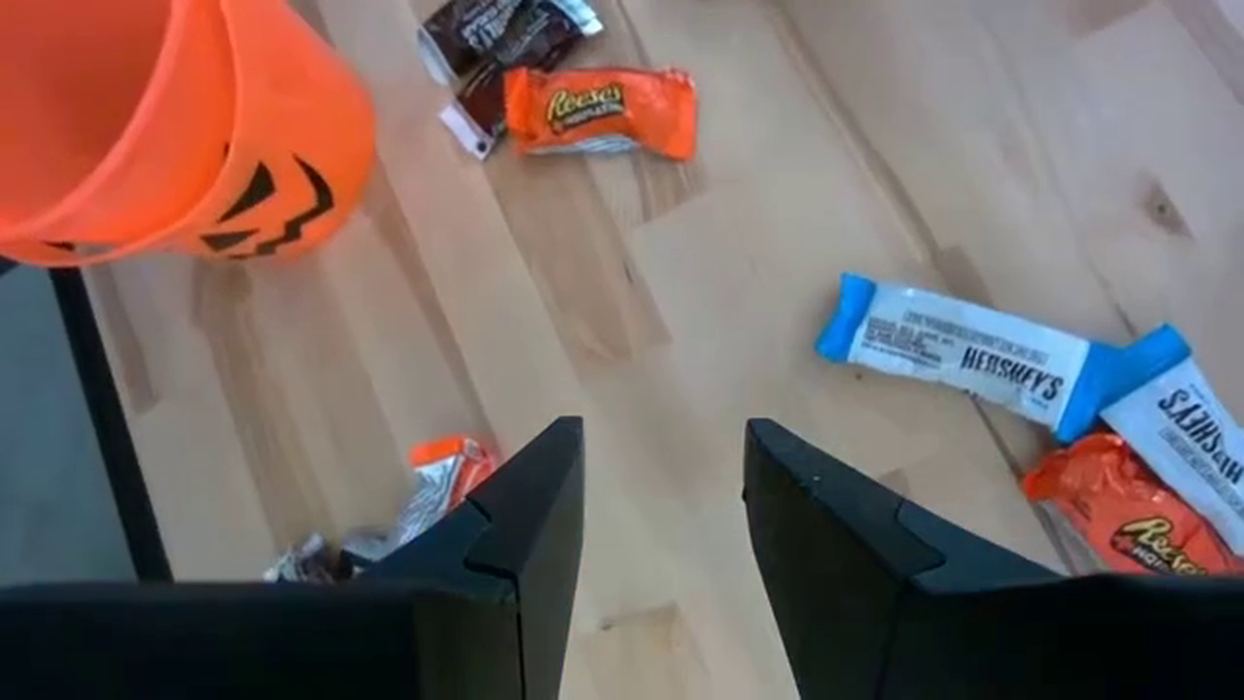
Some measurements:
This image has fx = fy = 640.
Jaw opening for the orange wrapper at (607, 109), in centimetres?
I'd estimate 3.0 centimetres.
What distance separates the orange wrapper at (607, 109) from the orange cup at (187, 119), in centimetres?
14.3 centimetres
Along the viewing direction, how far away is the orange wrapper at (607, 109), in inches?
I'd estimate 9.9 inches.
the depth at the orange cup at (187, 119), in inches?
Depth: 7.6 inches.
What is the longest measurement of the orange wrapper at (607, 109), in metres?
It comes to about 0.078 metres.
